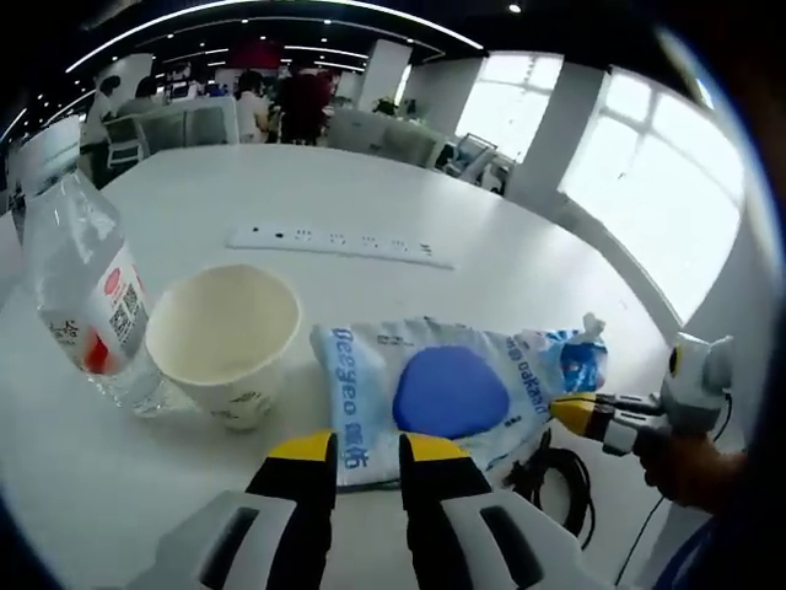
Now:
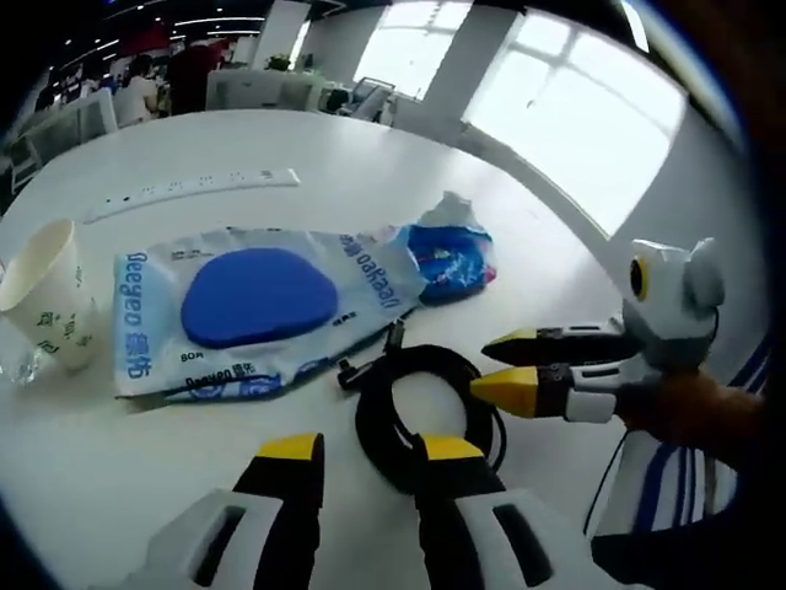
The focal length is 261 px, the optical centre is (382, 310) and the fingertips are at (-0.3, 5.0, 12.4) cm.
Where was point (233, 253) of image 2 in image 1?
[434, 349]
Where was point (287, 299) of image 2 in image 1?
[478, 401]
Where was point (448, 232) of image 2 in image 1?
[582, 347]
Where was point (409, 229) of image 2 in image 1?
[562, 346]
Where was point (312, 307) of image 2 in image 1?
[494, 410]
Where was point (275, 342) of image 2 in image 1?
[466, 438]
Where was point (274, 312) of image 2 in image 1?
[466, 412]
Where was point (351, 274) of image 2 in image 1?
[514, 378]
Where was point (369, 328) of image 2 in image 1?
[529, 432]
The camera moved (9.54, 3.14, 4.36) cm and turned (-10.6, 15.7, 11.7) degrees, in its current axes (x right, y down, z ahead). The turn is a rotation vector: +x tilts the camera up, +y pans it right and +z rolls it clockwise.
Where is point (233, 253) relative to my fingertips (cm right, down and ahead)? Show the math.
In image 1: (434, 349)
Lens distortion: too large to triangulate
Depth ~ 17.3 cm
Right of the camera ~ -11.3 cm
Down from the camera ~ -4.3 cm
From the fingertips = (right, down, depth) - fingertips = (-11.3, -4.3, 17.3) - (-0.3, 5.0, 12.4) = (-11.0, -9.3, 4.9) cm
Is that point where the fingertips would close? no
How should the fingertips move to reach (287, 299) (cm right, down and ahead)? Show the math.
In image 1: (478, 401)
Lens distortion: too large to triangulate
Depth ~ 17.1 cm
Right of the camera ~ -6.5 cm
Down from the camera ~ -0.8 cm
From the fingertips = (right, down, depth) - fingertips = (-6.5, -0.8, 17.1) - (-0.3, 5.0, 12.4) = (-6.2, -5.8, 4.7) cm
Is that point where the fingertips would close? no
